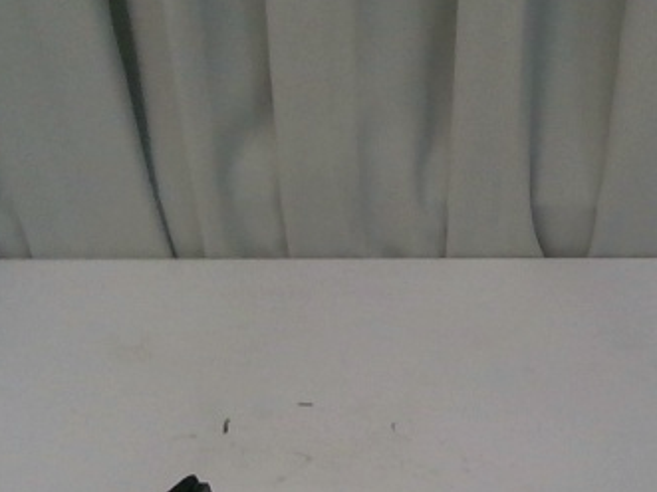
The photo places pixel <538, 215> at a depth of 64.2 cm.
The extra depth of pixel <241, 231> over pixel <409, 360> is 11.4 cm.
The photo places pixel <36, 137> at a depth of 65.5 cm.
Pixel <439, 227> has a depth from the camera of 66.3 cm.
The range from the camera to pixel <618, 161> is 60.2 cm.
